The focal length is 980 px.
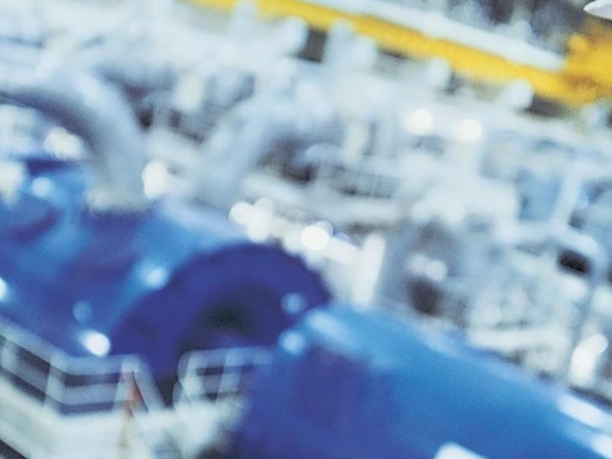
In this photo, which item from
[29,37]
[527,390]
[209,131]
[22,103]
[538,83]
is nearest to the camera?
[527,390]

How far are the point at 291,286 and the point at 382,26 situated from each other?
1522cm

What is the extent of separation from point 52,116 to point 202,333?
2.11m

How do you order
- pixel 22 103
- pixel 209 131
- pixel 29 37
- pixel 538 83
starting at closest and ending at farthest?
pixel 22 103, pixel 29 37, pixel 209 131, pixel 538 83

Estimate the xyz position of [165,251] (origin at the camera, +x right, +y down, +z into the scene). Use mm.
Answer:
(-1100, 167, 7744)

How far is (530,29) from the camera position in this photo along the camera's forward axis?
28.5 metres

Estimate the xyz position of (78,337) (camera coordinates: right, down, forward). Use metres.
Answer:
(-1.72, 0.81, 7.52)

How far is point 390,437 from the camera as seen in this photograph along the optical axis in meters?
6.20

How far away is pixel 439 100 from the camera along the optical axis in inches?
668

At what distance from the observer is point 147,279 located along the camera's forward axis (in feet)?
24.7

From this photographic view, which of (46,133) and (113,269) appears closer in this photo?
(113,269)

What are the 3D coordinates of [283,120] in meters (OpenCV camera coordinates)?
(-0.24, -1.15, 10.26)

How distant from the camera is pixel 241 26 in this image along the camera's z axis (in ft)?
54.7

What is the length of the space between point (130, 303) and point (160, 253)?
0.50m

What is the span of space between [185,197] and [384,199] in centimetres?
309

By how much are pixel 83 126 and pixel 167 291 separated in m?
1.53

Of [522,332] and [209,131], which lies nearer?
[522,332]

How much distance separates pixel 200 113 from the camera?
13.0 meters

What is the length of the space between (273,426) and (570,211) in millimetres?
6654

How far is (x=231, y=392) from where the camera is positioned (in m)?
7.72

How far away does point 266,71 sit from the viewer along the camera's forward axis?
43.5ft

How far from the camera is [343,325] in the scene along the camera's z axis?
693cm
